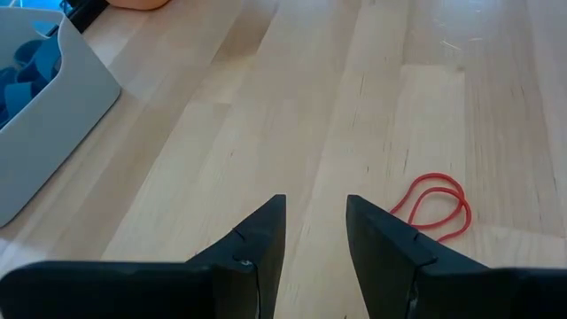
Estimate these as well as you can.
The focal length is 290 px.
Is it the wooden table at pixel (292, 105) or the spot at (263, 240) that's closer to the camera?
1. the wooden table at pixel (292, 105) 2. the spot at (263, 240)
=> 2. the spot at (263, 240)
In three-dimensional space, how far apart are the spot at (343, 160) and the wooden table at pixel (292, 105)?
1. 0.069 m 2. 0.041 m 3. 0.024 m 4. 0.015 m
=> 1. 0.069 m
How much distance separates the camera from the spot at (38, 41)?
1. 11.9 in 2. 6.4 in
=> 1. 11.9 in
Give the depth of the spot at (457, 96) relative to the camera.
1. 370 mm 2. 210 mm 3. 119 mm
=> 2. 210 mm
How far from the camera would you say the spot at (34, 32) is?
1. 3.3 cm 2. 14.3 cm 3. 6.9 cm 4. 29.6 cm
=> 4. 29.6 cm
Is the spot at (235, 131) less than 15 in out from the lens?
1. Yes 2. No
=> 1. Yes
